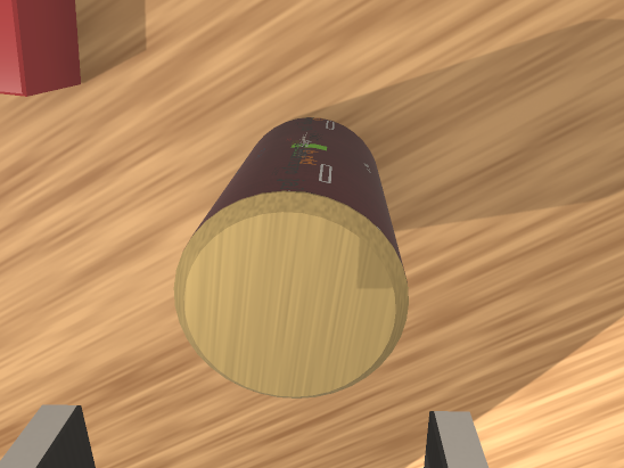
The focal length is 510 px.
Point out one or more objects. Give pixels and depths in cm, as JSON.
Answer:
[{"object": "block", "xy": [16, 29], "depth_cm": 18.7}, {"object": "can", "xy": [296, 268], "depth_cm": 13.4}]

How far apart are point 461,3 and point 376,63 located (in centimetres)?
4.4

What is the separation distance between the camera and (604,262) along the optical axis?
0.26 m

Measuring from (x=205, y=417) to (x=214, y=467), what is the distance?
0.04 meters

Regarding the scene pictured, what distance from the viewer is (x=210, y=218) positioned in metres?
0.13

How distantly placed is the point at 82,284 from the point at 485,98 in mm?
230

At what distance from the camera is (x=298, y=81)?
233mm

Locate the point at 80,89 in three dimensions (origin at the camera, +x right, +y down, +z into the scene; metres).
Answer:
(-0.109, -0.068, 0.240)

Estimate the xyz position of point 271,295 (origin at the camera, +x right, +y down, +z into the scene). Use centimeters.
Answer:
(-1.1, 1.7, 13.7)

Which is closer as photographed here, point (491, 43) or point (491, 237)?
point (491, 43)

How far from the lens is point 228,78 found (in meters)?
0.23

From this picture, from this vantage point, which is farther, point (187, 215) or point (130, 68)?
point (187, 215)

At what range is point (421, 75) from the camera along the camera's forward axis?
0.752 ft

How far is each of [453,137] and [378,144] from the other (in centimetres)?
3.6

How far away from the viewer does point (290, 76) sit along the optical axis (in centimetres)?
23.3

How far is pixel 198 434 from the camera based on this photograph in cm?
31.8

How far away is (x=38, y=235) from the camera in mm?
271

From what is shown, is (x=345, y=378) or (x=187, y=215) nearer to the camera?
(x=345, y=378)
